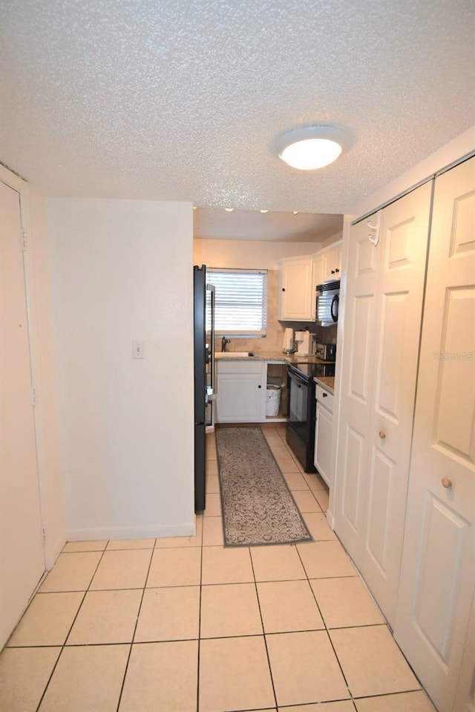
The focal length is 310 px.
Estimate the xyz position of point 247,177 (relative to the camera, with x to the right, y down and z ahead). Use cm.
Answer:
(5, -89, 152)

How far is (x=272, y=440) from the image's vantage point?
12.1 ft

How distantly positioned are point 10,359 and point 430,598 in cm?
210

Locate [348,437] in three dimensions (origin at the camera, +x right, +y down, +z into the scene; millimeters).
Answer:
(715, 529, 1967)

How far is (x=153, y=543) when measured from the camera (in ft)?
6.68

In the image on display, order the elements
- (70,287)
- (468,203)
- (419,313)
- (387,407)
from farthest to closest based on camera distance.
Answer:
1. (70,287)
2. (387,407)
3. (419,313)
4. (468,203)

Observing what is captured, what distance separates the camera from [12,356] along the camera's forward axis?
58.0 inches

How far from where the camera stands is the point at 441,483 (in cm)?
117

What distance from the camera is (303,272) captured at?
12.3ft

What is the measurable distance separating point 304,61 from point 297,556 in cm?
236

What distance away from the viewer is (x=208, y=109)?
3.33ft

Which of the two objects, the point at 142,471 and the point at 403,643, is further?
the point at 142,471

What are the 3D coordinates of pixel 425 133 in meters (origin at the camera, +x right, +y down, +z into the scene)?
(0.69, -0.82, 1.12)

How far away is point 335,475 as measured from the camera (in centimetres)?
215

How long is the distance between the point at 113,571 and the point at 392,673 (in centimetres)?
148

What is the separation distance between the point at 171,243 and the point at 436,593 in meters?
2.11

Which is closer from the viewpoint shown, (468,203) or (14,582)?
(468,203)

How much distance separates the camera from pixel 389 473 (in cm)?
152

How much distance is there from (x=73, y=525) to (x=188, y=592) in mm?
915

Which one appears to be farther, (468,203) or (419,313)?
(419,313)

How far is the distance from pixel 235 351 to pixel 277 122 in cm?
317

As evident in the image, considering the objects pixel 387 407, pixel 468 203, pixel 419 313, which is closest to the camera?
pixel 468 203

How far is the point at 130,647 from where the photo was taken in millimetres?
1389
